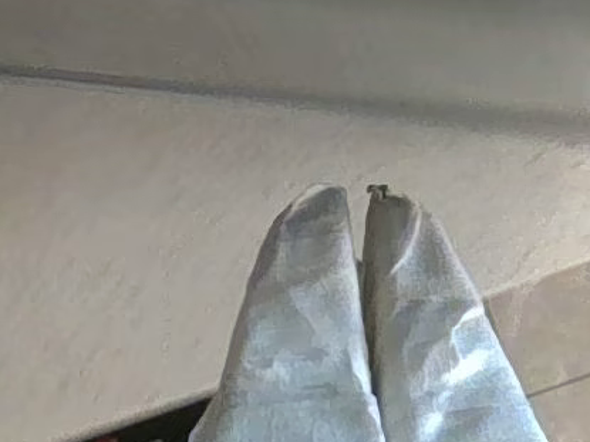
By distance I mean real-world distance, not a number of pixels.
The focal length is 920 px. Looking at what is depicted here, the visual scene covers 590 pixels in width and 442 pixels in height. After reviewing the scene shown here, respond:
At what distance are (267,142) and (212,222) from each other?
0.122 feet

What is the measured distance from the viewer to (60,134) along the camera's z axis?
344mm

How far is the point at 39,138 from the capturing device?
0.343m

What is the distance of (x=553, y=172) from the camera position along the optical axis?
0.363 metres

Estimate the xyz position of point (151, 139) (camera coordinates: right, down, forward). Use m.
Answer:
(-0.055, -0.030, 0.347)

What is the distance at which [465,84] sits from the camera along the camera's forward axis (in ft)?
1.168

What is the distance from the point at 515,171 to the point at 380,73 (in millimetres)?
65

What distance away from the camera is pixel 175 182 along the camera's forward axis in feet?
1.148

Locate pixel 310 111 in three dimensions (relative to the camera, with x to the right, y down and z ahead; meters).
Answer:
(0.005, -0.041, 0.352)

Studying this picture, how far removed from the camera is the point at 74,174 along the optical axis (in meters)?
0.346

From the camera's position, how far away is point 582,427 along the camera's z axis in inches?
47.20

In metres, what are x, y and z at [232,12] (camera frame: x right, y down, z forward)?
(-0.024, -0.077, 0.344)

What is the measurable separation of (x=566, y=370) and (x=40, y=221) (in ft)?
3.203

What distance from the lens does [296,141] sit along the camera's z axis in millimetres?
352

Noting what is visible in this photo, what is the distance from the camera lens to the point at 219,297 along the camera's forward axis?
35.7cm

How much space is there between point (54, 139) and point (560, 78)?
0.194 metres
